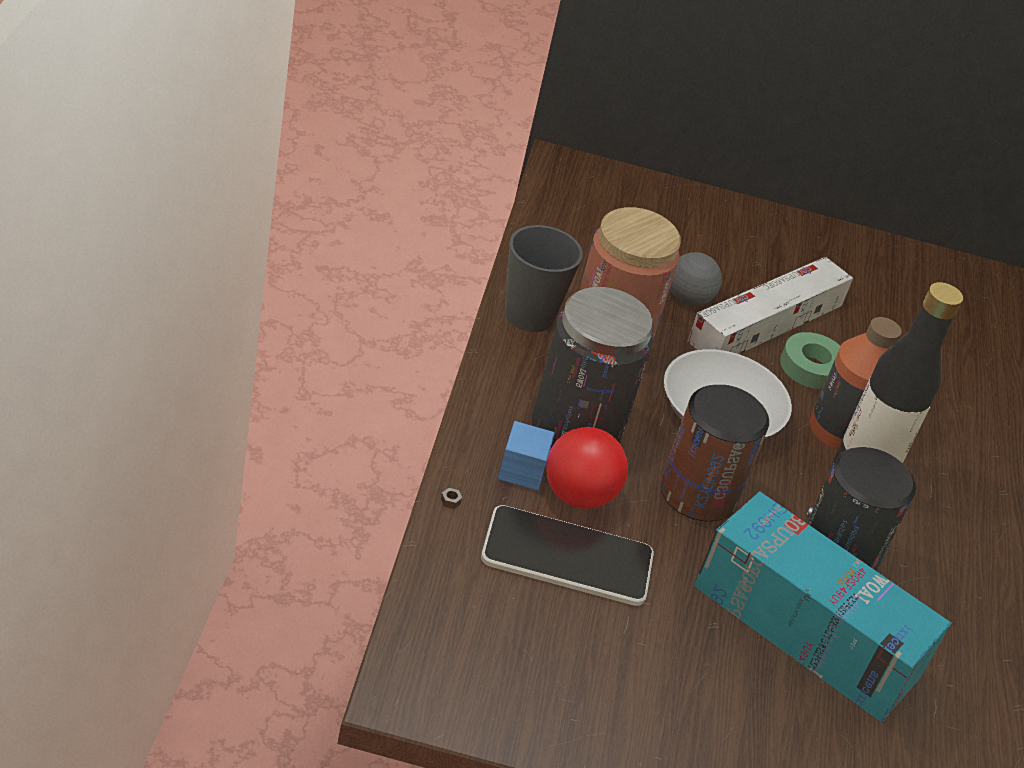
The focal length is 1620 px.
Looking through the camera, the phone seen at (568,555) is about 1.41 metres away.
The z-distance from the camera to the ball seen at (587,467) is 1.42 metres.
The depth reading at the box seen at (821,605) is 1.33 metres.
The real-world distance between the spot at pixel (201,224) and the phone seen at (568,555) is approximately 0.57 metres.
